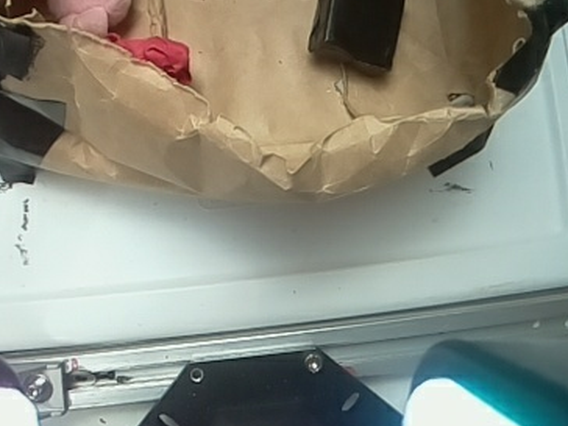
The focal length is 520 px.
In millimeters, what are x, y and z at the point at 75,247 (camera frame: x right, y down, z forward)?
(-112, 19, 268)

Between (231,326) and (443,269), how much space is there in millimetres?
120

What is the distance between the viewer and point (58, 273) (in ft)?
0.87

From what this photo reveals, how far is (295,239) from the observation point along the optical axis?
0.28 m

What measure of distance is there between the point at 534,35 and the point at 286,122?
0.14 metres

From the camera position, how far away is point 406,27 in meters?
0.30

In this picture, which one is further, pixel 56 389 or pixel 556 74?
pixel 556 74

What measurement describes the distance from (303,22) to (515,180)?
148 millimetres

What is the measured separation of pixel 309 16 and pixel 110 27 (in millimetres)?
112

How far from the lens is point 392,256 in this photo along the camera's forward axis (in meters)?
0.29

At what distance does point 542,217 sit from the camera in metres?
0.30

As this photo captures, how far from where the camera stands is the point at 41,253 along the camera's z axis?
0.27m

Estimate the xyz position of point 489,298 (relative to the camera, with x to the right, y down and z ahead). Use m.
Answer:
(0.113, 0.047, 0.298)

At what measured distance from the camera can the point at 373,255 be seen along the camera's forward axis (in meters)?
0.29

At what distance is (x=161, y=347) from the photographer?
0.27m

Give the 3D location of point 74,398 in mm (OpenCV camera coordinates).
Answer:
(-111, 101, 263)

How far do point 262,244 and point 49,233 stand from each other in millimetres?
117

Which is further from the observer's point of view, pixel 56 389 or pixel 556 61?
pixel 556 61

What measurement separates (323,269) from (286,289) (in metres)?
0.02

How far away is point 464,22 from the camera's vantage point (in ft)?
0.97
